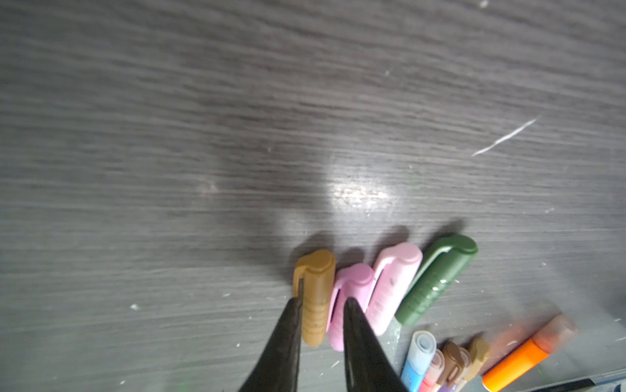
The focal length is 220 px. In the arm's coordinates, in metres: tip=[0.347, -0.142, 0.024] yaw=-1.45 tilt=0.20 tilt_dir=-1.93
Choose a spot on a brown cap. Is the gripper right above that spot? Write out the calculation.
Brown cap: pixel (315, 288)
Going straight down, the gripper lands at: (318, 308)
Offset right in the image ~ -0.001 m
Offset up in the image ~ 0.013 m
Image right, in the arm's axes = (cos(yaw), sin(yaw)) = (cos(-1.45), sin(-1.45)) = (0.121, -0.993)
Image up, in the arm's axes = (-sin(yaw), cos(yaw)) = (0.993, 0.121)
Move = offset right * image right + offset up * image up = -0.001 * (0.121, -0.993) + 0.013 * (0.993, 0.121) = (0.013, 0.003) m
New position = tip + move = (0.347, -0.142) + (0.013, 0.003) = (0.360, -0.139) m
Length of the move = sqrt(0.013**2 + 0.003**2) = 0.013 m
Lined up (within 0.02 m)? 0.013 < 0.02, so yes
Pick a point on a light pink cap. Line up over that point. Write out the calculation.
Light pink cap: pixel (392, 282)
Going straight down, the gripper lands at: (318, 308)
Offset right in the image ~ 0.034 m
Offset up in the image ~ 0.007 m
Image right, in the arm's axes = (cos(yaw), sin(yaw)) = (cos(-1.45), sin(-1.45)) = (0.121, -0.993)
Image up, in the arm's axes = (-sin(yaw), cos(yaw)) = (0.993, 0.121)
Move = offset right * image right + offset up * image up = 0.034 * (0.121, -0.993) + 0.007 * (0.993, 0.121) = (0.011, -0.033) m
New position = tip + move = (0.347, -0.142) + (0.011, -0.033) = (0.358, -0.175) m
Length of the move = sqrt(0.011**2 + (-0.033)**2) = 0.035 m
Lined up to begin with (within 0.02 m)? 0.035 >= 0.02, so no
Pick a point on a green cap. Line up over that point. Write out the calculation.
Green cap: pixel (437, 278)
Going straight down, the gripper lands at: (318, 308)
Offset right in the image ~ 0.058 m
Offset up in the image ~ 0.003 m
Image right, in the arm's axes = (cos(yaw), sin(yaw)) = (cos(-1.45), sin(-1.45)) = (0.121, -0.993)
Image up, in the arm's axes = (-sin(yaw), cos(yaw)) = (0.993, 0.121)
Move = offset right * image right + offset up * image up = 0.058 * (0.121, -0.993) + 0.003 * (0.993, 0.121) = (0.010, -0.057) m
New position = tip + move = (0.347, -0.142) + (0.010, -0.057) = (0.357, -0.199) m
Length of the move = sqrt(0.010**2 + (-0.057)**2) = 0.058 m
Lined up to begin with (within 0.02 m)? 0.058 >= 0.02, so no
